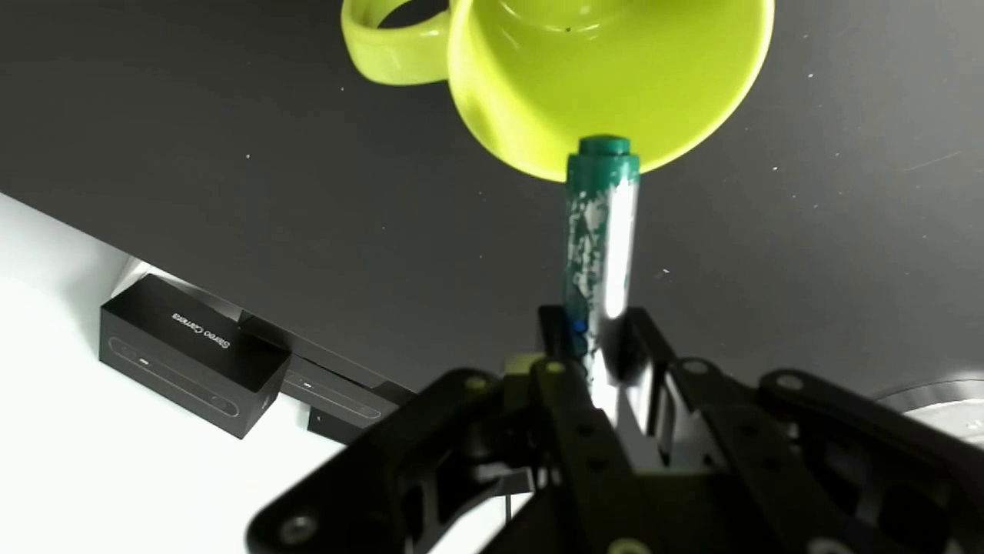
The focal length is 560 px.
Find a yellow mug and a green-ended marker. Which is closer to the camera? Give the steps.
Yellow mug: at (565, 70), depth ≈ 21.4 cm
Green-ended marker: at (603, 166), depth ≈ 14.6 cm
Comparison: 14.6 < 21.4
Closer: green-ended marker
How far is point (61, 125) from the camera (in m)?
0.280
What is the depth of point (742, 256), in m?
0.366
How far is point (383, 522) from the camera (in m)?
0.085
